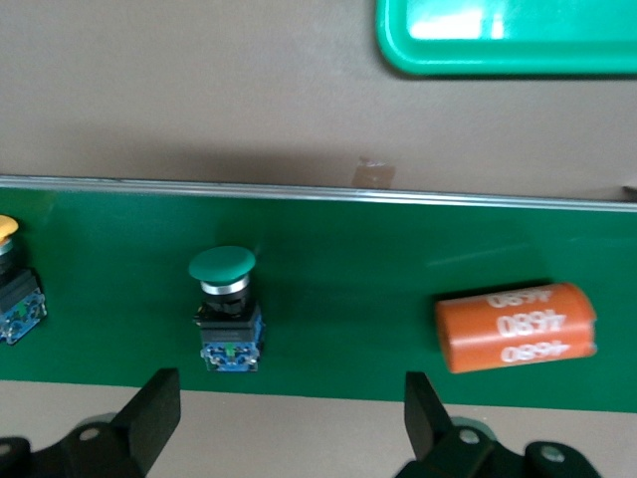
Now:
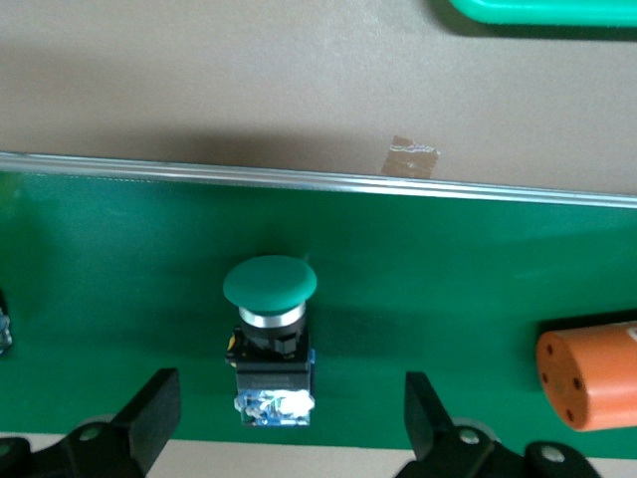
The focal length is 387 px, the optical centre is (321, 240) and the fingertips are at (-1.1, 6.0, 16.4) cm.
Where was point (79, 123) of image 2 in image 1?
[106, 153]
